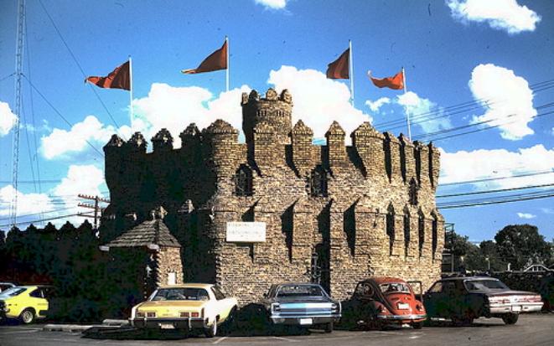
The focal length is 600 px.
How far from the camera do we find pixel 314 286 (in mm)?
18281

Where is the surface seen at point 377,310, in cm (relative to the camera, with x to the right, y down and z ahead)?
(296, 405, 1777)

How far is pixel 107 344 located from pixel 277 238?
10.7 metres

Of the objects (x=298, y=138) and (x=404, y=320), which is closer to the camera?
(x=404, y=320)

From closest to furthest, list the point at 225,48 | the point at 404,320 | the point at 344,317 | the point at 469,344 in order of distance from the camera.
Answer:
the point at 469,344 → the point at 404,320 → the point at 344,317 → the point at 225,48

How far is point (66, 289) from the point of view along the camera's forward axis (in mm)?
24906

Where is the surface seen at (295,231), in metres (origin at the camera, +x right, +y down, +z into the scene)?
(0.74, 2.36, 24.27)

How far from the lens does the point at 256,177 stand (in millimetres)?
24656

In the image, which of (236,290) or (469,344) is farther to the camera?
(236,290)

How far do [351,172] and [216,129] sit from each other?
5887mm

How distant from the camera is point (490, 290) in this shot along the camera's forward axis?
760 inches

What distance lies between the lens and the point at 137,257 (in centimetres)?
2288

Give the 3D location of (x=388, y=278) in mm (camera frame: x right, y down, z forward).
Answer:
(3555, 3368, 19250)

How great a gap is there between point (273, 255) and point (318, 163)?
4290mm

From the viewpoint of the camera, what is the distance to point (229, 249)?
24031 mm

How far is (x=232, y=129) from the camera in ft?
81.9

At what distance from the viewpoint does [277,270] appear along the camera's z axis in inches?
949

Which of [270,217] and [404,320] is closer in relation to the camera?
[404,320]

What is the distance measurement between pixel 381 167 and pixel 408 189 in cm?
234

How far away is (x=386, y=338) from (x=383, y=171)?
11592mm

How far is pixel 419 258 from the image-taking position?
90.8 ft

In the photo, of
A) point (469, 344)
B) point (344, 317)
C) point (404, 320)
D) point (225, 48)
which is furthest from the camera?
point (225, 48)

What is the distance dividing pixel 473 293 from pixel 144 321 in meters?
10.4
